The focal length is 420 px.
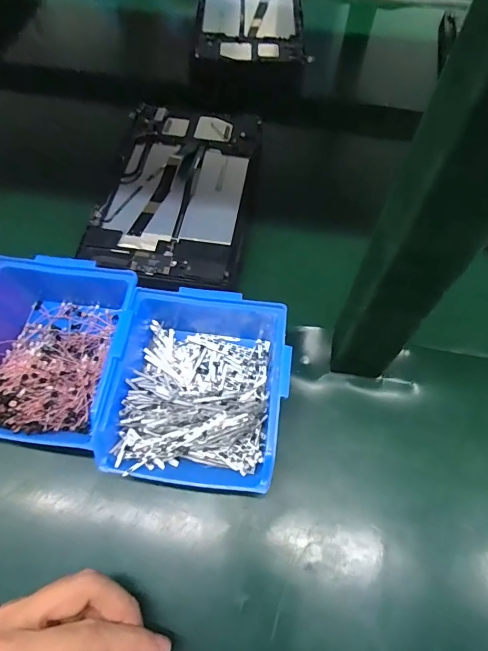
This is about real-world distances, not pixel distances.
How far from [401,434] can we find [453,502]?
59 millimetres

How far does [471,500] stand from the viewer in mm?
316

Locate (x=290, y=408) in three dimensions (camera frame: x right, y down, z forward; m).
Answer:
(0.038, 0.069, 0.344)

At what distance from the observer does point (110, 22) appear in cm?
113.9

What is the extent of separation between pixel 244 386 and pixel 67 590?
0.179 meters

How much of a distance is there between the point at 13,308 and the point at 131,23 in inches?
45.73

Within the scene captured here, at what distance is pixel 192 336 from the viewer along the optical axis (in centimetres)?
37.1

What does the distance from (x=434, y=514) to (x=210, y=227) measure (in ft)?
1.031

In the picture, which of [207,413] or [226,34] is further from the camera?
[226,34]

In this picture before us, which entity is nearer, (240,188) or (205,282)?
(205,282)

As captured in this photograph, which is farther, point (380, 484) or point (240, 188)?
point (240, 188)

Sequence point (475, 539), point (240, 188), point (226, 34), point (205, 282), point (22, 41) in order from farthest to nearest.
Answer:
point (22, 41) → point (226, 34) → point (240, 188) → point (205, 282) → point (475, 539)

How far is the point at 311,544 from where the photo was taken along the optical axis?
0.304 m

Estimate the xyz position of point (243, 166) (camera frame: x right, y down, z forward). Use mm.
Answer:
(-1, -175, 461)

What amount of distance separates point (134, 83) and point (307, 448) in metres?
1.102

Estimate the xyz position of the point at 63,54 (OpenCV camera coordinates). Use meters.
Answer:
(-0.471, -0.708, 1.093)

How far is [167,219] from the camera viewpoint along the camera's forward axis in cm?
42.0

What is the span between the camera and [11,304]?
13.99 inches

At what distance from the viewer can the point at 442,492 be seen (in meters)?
0.318

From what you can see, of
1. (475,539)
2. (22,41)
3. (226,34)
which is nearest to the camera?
(475,539)

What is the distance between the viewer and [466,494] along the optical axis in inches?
12.48

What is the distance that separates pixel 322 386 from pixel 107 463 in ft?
0.591

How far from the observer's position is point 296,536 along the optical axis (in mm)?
306
